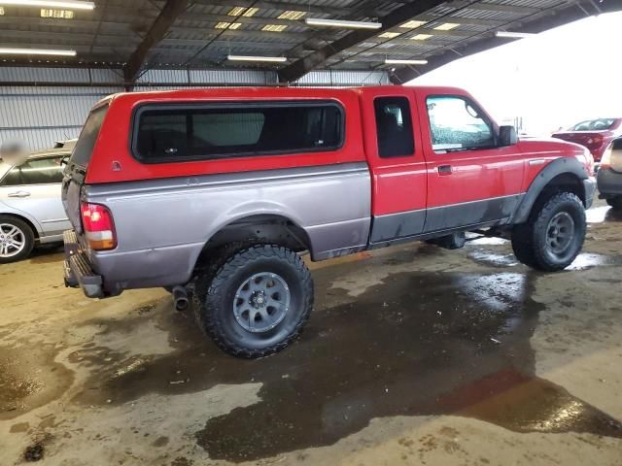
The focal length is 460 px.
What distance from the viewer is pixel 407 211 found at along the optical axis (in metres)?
3.99

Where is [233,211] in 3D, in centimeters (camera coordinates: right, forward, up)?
(-54, 321, 15)

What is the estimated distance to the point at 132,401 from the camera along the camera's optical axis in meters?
3.03

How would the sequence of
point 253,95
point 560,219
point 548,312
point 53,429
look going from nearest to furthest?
point 53,429 < point 253,95 < point 548,312 < point 560,219

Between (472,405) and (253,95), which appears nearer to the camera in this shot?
(472,405)

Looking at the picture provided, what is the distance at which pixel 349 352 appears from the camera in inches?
139

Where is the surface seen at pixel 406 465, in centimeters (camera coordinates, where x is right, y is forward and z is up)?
(48, 230, -118)

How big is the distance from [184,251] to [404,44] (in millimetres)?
17507

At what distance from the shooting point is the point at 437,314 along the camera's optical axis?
417cm

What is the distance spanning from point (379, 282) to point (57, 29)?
1290 cm

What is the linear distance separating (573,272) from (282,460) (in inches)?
163

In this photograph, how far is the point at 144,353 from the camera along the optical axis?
372 cm

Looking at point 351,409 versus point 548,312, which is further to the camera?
point 548,312

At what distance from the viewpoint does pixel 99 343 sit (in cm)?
396

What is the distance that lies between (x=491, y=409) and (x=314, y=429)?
1066 millimetres

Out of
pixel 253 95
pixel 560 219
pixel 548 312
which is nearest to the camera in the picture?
pixel 253 95

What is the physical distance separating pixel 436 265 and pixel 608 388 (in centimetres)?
282

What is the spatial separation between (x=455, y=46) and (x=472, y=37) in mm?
1324

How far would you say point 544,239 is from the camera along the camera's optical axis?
192 inches

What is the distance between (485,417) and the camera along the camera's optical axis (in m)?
2.65

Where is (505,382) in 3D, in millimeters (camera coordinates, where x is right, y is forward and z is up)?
(1289, 3014, -987)

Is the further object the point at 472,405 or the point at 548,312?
the point at 548,312

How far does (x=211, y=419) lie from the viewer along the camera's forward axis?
277 centimetres
